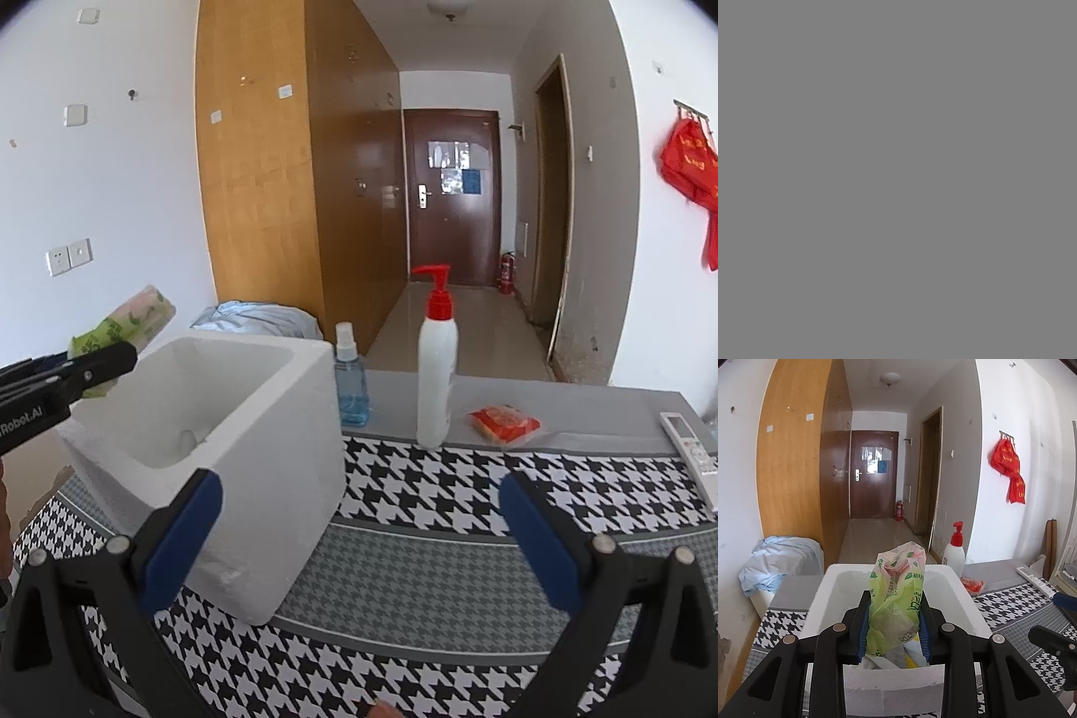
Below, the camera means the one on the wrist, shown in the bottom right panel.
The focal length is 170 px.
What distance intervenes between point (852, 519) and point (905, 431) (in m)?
2.356

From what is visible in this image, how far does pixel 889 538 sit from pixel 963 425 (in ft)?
6.684

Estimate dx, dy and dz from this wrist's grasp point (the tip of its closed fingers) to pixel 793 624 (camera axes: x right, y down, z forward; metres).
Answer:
(-0.222, 0.139, 0.156)

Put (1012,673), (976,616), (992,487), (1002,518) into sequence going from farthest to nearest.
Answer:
(1002,518) > (992,487) > (976,616) > (1012,673)

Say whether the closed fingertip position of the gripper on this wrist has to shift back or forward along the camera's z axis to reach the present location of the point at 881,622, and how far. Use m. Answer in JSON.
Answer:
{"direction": "back", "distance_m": 0.039}

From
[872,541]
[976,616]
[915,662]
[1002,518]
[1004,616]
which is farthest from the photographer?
[872,541]

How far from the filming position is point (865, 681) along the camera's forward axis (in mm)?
84

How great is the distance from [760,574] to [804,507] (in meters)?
0.613

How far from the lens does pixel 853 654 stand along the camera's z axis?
5.8 centimetres

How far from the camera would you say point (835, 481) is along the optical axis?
1804 millimetres

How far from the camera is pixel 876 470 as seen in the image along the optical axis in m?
3.514

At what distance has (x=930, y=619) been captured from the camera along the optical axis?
0.267 feet

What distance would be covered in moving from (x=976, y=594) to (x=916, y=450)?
2.869 metres

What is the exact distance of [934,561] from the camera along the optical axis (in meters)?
2.120

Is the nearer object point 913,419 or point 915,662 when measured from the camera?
point 915,662

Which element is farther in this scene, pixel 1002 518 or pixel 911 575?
pixel 1002 518

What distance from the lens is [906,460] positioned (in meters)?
3.365

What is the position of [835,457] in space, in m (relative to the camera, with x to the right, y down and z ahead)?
(-0.699, -0.939, 1.695)

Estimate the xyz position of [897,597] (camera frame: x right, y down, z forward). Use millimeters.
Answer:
(0, 34, 95)

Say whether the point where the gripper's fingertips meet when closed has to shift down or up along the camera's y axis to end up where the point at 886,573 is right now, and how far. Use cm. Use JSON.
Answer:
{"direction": "up", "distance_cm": 2.1}

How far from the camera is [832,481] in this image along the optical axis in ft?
5.348

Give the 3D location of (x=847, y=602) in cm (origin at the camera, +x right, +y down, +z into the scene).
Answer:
(-6.9, 9.0, 21.9)

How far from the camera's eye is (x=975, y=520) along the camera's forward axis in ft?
4.517

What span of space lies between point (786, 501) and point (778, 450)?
0.439 meters

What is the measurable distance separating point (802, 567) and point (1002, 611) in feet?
3.615

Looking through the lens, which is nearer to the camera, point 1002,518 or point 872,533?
point 1002,518

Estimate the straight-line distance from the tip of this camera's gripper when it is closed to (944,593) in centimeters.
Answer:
10.7
